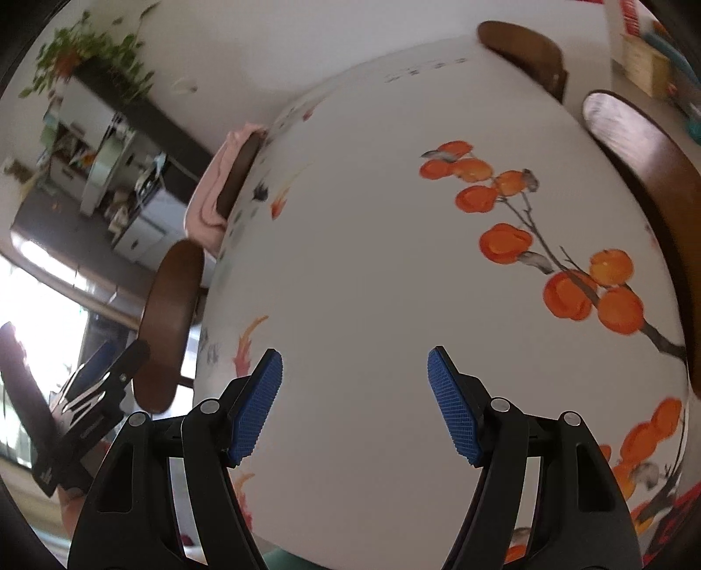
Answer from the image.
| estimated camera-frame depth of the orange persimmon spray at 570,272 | 22 cm |
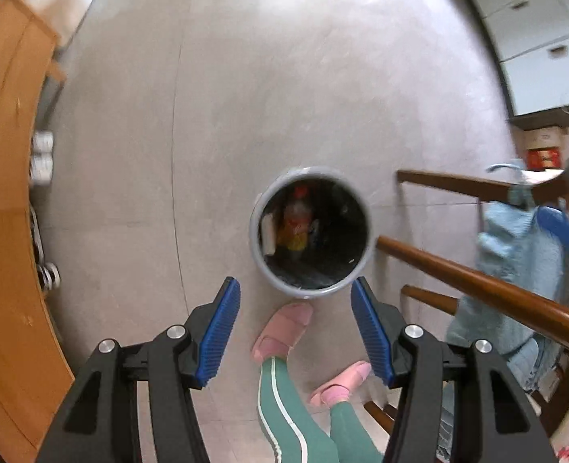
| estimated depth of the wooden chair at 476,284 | 37 cm |
